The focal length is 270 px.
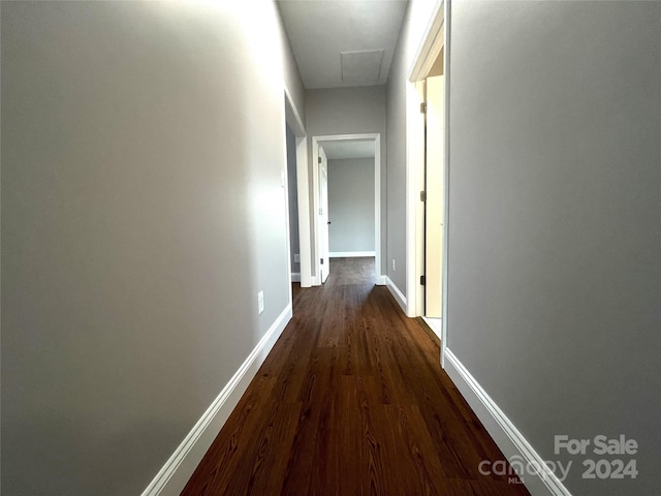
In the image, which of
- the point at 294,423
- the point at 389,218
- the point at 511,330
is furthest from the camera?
the point at 389,218

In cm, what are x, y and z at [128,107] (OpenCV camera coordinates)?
(-48, -33, 65)

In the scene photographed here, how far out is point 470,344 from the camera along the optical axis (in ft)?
3.81

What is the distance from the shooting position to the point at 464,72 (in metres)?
1.16

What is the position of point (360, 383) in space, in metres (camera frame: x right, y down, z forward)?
(0.15, 0.67, 1.33)

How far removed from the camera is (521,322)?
0.83 m

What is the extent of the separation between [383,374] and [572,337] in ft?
3.08

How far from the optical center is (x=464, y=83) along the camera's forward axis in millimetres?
1169

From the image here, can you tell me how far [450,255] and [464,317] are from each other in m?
0.31

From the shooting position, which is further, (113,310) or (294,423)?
(294,423)

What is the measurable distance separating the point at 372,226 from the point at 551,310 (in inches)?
243

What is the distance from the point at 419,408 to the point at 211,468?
81cm

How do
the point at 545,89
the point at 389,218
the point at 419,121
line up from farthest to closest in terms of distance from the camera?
the point at 389,218, the point at 419,121, the point at 545,89

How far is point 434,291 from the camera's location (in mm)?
2246

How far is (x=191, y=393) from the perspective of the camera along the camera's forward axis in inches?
34.3

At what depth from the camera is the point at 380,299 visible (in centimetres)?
289

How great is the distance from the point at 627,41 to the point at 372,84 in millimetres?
3257

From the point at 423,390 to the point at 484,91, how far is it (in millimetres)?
1288

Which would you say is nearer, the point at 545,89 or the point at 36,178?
the point at 36,178

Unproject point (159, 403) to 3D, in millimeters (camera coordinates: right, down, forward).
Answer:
(-456, 415, 722)

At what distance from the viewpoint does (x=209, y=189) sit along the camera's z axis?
1013 millimetres

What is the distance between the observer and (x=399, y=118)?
2592mm

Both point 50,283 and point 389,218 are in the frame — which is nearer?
point 50,283
